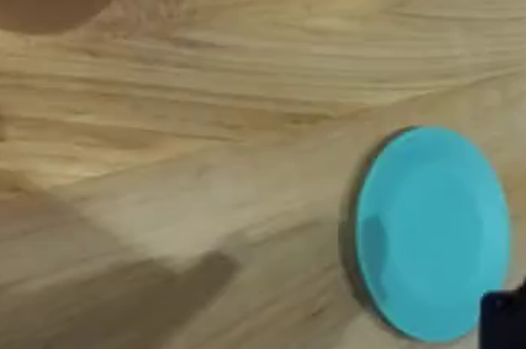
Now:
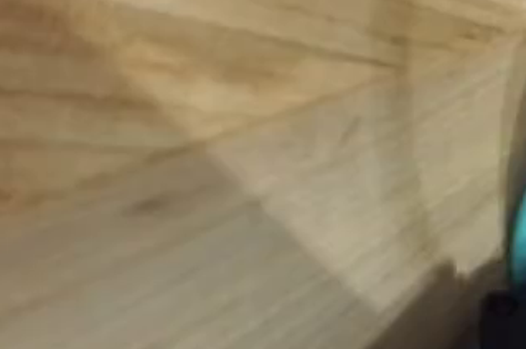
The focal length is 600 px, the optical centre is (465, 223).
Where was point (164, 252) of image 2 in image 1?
[90, 219]
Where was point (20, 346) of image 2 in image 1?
[25, 246]
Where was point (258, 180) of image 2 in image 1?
[141, 192]
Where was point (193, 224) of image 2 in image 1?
[105, 209]
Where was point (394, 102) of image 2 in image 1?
[235, 158]
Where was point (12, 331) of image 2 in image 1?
[22, 240]
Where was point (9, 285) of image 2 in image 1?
[22, 222]
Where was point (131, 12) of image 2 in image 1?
[74, 124]
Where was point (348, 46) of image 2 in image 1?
[197, 131]
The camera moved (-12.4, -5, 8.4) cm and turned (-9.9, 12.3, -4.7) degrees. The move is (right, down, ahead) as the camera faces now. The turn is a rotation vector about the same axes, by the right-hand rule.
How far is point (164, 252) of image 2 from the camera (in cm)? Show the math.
In image 1: (90, 219)
Lens distortion: small
With the camera's turn undone = (90, 219) rotated by (9.9, -12.3, 4.7) degrees = (-126, 59)
Disparity in x = -126 - 164 = -290 px
Pixels from centre = -126 - 465 = -591 px
Depth = (focal length * move right - pixels from centre * move ahead) / disparity = (600 * (-12.4) - (-591) * 8.4) / (-290) = (-7440 - (-4964.4)) / (-290) = -2475.6 / (-290) = 8.5 cm
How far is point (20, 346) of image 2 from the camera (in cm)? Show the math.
In image 1: (25, 246)
Lens distortion: small
With the camera's turn undone = (25, 246) rotated by (9.9, -12.3, 4.7) degrees = (-220, 84)
Disparity in y = 84 - 346 = -262 px
Pixels from centre = 84 - 223 = -139 px
Depth = (focal length * move down - pixels from centre * move ahead) / disparity = (600 * (-5) - (-139) * 8.4) / (-262) = (-3000 - (-1167.6)) / (-262) = -1832.4 / (-262) = 7.0 cm
